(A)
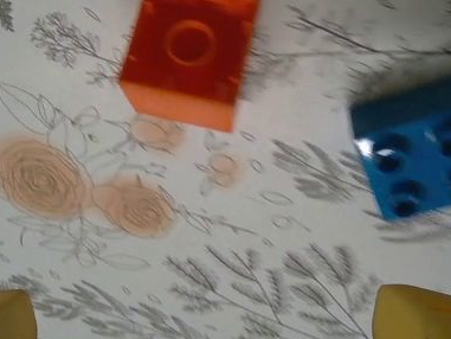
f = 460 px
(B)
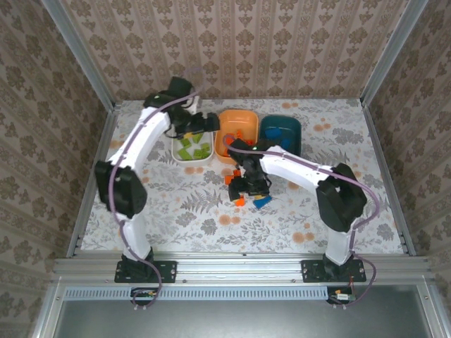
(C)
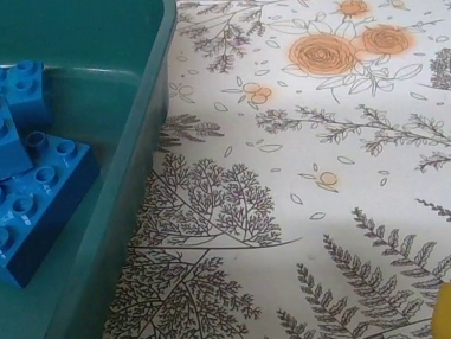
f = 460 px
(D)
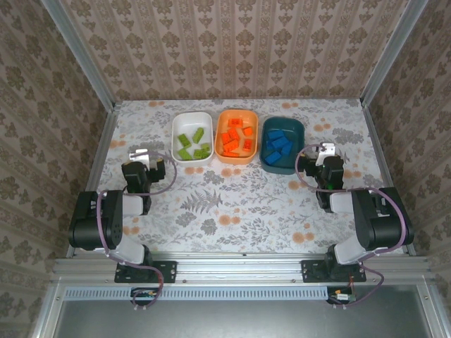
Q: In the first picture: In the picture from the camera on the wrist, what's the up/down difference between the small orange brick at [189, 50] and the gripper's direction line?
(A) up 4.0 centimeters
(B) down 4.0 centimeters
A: (A) up 4.0 centimeters
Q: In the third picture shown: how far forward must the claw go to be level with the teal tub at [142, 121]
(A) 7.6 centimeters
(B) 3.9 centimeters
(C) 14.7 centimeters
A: (A) 7.6 centimeters
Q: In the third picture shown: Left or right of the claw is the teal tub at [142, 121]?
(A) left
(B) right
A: (A) left
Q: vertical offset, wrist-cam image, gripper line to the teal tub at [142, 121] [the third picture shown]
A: up 0.8 centimeters
